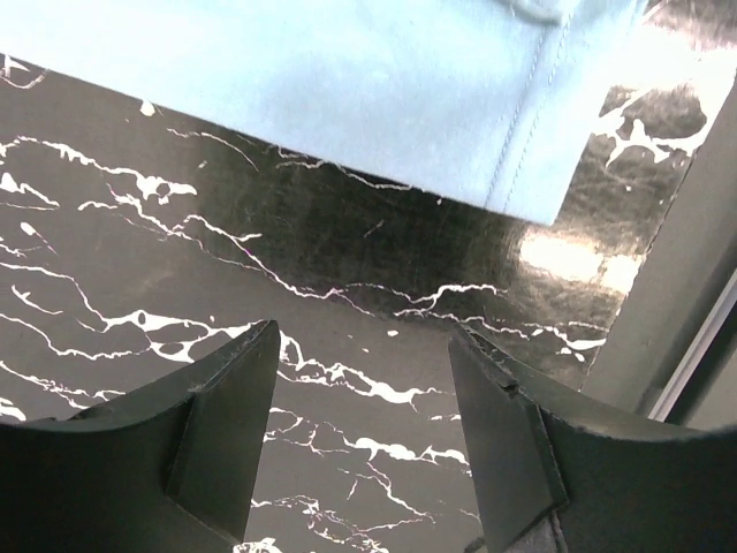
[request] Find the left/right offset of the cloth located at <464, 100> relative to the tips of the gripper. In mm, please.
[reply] right by 34mm
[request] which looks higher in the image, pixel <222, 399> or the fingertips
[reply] the fingertips
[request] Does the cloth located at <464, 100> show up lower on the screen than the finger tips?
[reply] no
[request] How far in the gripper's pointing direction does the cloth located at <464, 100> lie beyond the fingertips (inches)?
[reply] 2.5in
